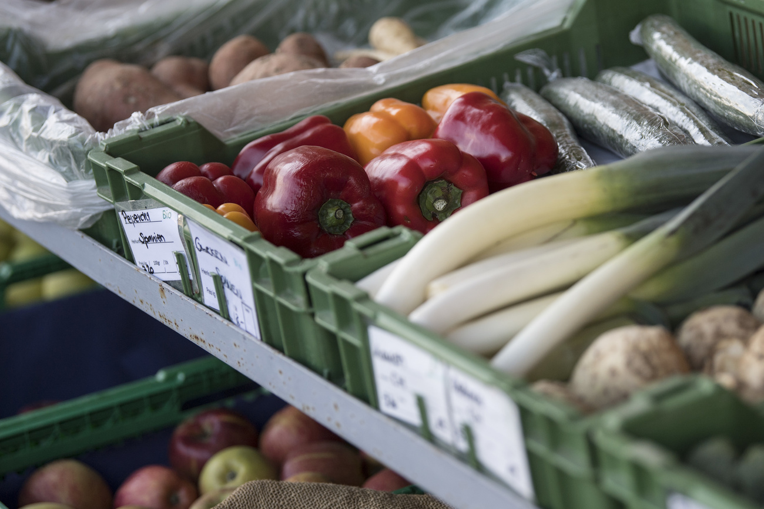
(1) Checking: how far is the leek seen at (553, 206) from my camera right now?
A) 43.8 cm
B) 66.3 cm
C) 151.7 cm
D) 100.3 cm
Solution: D)
(2) In this image, which is closer: the green plastic crate seen at (262, 256) or the spot at pixel (43, 184)?
A) the spot at pixel (43, 184)
B) the green plastic crate seen at (262, 256)
Solution: B)
(3) Need depth of the spot at pixel (432, 68) from the camera.
A) 146.1 cm
B) 233.5 cm
C) 373.2 cm
D) 91.4 cm
Solution: A)
(4) Estimate depth: the knobbly root vegetable seen at (625, 363).
A) 158.1 cm
B) 85.7 cm
Solution: B)
